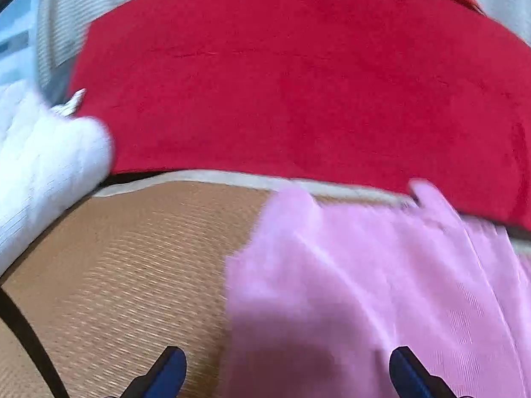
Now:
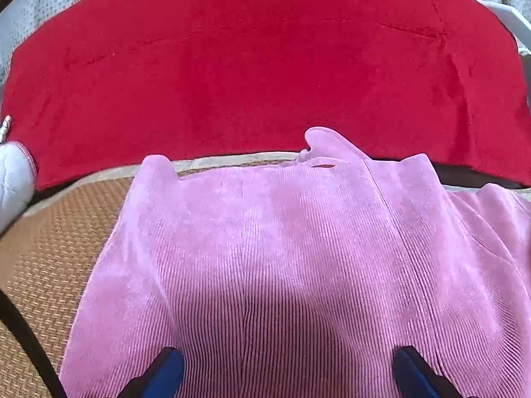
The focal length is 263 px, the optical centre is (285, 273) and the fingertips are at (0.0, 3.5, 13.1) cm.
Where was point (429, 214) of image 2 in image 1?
[512, 285]
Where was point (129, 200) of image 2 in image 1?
[270, 220]
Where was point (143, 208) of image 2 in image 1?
[287, 231]
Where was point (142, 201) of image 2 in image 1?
[287, 226]
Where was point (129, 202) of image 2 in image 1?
[272, 222]
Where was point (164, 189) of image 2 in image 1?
[306, 218]
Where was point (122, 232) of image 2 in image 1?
[264, 248]
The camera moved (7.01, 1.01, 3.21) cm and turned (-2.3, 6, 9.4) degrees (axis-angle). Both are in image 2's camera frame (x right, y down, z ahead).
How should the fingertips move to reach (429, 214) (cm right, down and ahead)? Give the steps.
In image 1: (512, 285)
Lens distortion: too large to triangulate
Depth by eye ~ 16.6 cm
Right of the camera ~ 10.4 cm
Down from the camera ~ -4.3 cm
From the fingertips = (right, down, depth) - fingertips = (10.4, -4.3, 16.6) - (0.0, 3.5, 13.1) = (10.4, -7.8, 3.5) cm
Is that point where the fingertips would close? no
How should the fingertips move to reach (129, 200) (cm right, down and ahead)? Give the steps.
In image 1: (270, 220)
Lens distortion: too large to triangulate
Depth by eye ~ 16.6 cm
Right of the camera ~ -11.7 cm
Down from the camera ~ -5.4 cm
From the fingertips = (right, down, depth) - fingertips = (-11.7, -5.4, 16.6) - (0.0, 3.5, 13.1) = (-11.7, -8.9, 3.5) cm
Is that point where the fingertips would close? no
